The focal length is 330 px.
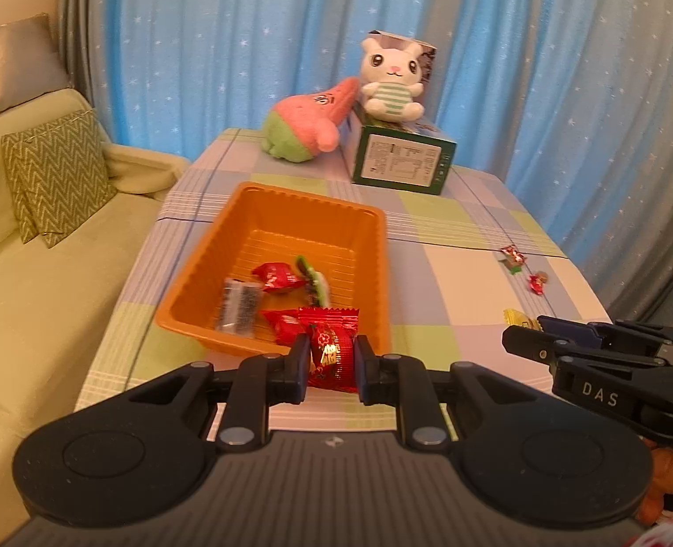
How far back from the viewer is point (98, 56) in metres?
0.815

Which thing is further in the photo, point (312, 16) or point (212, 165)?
point (312, 16)

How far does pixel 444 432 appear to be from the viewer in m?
0.061

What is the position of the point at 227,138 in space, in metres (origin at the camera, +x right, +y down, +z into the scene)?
(-0.268, -0.332, 0.729)

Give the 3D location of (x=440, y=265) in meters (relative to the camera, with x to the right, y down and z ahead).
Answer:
(0.163, -0.012, 0.500)

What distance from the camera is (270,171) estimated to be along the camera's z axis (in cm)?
62.9

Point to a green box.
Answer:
(402, 161)

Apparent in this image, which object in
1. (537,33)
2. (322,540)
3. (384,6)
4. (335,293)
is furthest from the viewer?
(384,6)

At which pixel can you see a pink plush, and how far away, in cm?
(312, 119), 61.3 cm

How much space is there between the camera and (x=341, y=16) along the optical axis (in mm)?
718

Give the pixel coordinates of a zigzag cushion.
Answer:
[56,172]

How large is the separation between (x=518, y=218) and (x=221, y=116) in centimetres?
97.8

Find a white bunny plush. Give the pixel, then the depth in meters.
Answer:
(389, 84), 0.553 meters

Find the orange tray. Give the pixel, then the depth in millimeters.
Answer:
[307,198], 453 millimeters

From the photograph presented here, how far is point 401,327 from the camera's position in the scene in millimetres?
396

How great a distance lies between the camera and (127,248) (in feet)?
2.808

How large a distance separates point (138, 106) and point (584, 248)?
185.7 cm

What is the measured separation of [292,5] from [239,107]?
0.383 m

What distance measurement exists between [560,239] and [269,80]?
1.169 metres

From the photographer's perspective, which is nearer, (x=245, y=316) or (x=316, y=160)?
(x=245, y=316)

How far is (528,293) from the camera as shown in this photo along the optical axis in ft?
1.608

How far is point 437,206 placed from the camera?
64.4 cm

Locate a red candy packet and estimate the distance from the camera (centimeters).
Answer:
(332, 352), 14.7 centimeters
